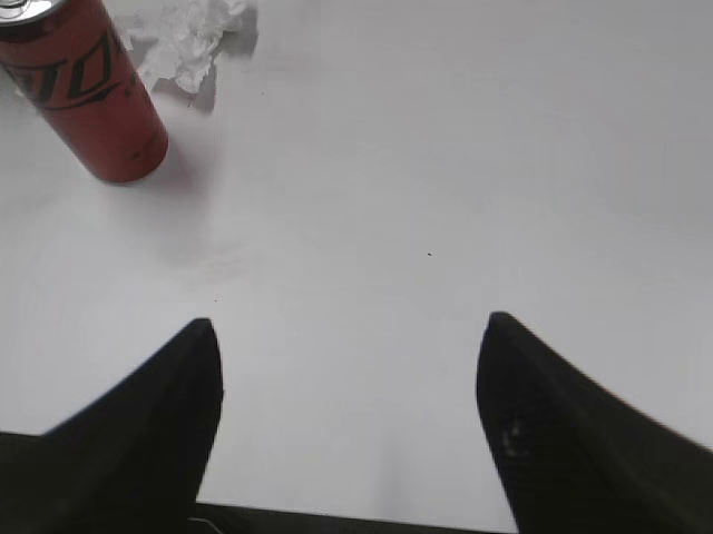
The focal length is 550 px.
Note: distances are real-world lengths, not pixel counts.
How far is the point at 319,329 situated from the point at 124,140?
0.523ft

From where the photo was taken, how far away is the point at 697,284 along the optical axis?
0.352 metres

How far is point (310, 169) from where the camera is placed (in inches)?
14.49

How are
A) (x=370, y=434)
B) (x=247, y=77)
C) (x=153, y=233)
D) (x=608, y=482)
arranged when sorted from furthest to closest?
(x=247, y=77) > (x=153, y=233) > (x=370, y=434) > (x=608, y=482)

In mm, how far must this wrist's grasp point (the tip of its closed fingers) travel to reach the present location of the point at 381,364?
206

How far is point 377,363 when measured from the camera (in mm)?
322

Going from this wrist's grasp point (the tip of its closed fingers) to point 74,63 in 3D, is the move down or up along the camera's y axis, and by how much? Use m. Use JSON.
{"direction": "up", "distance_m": 0.111}

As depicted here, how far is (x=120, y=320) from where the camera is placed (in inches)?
12.75

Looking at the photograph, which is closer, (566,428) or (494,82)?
(566,428)

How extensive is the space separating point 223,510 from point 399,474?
9.5 cm

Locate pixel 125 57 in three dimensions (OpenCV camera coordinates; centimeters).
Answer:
(-12.2, -9.9, 28.9)

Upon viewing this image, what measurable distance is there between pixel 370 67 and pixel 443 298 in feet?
0.593

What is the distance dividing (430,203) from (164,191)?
6.86 inches

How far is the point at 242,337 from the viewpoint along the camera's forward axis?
0.324 m

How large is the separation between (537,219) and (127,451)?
12.95 inches

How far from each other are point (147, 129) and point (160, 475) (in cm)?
28.5

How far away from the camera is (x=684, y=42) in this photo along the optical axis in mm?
425

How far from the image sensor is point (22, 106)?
1.226ft

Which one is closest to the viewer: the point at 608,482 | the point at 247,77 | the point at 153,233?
the point at 608,482

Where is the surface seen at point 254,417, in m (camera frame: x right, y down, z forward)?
(-0.058, 0.096, 0.307)

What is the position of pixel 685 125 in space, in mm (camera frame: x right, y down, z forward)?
(235, -87, 396)

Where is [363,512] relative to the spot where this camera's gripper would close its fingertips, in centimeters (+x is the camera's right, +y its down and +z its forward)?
(0.4, 11.6, 17.1)

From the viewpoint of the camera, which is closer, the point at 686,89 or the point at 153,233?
the point at 153,233

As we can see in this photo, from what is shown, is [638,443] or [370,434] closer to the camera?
[638,443]

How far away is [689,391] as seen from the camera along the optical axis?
0.326 metres

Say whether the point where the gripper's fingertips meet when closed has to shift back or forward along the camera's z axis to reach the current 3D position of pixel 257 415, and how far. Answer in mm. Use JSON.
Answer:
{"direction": "forward", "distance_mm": 186}

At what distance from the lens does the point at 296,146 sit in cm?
37.4
